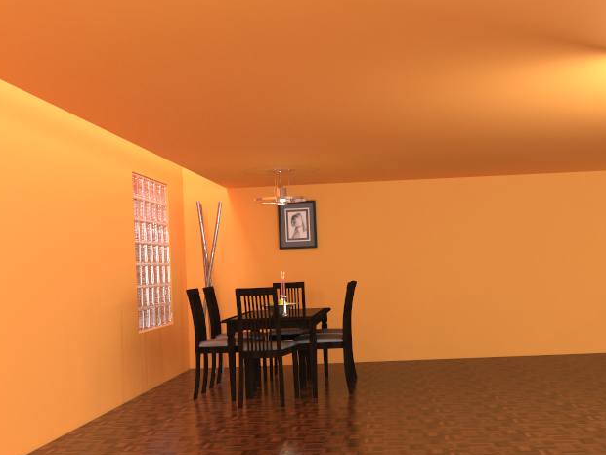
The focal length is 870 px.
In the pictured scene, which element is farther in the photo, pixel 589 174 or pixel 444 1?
pixel 589 174

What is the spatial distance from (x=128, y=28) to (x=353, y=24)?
74 centimetres

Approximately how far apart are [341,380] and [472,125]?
2692 millimetres

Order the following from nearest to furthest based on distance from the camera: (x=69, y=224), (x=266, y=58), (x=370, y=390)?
(x=266, y=58), (x=69, y=224), (x=370, y=390)

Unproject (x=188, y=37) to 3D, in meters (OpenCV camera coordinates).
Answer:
(-0.39, -0.65, 3.01)

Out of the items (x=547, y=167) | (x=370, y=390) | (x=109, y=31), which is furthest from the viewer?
(x=547, y=167)

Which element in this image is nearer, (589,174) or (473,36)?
(473,36)

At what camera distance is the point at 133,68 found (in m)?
3.44

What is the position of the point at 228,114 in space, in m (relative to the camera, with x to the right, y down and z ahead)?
(-0.38, -0.57, 4.50)

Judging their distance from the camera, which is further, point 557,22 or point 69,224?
point 69,224

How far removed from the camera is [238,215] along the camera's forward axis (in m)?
8.38

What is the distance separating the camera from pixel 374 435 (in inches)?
181

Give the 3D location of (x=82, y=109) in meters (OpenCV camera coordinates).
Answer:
(-1.05, -0.56, 4.22)

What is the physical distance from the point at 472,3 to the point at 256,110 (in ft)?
6.06

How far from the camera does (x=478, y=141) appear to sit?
578 cm

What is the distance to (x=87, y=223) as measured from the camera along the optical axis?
5.72 m

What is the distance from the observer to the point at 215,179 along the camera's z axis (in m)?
7.57

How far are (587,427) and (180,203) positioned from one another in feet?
15.8

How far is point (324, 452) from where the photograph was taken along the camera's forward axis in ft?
13.9

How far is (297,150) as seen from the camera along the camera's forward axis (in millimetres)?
5903

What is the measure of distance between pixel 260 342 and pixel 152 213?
2044 millimetres

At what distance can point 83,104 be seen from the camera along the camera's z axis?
162 inches

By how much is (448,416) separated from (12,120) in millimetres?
2937
